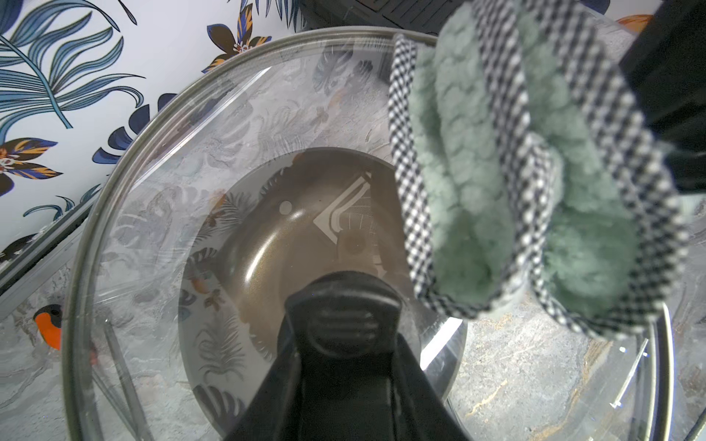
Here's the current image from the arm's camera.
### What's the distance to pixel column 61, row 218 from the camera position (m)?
0.441 m.

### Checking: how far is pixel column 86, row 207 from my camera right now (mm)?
451 mm.

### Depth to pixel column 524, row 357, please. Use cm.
29.6 cm.

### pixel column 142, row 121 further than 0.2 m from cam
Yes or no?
Yes.

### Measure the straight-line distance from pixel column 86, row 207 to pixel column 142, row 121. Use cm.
19.5 cm.

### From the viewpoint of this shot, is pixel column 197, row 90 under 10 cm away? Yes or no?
No.

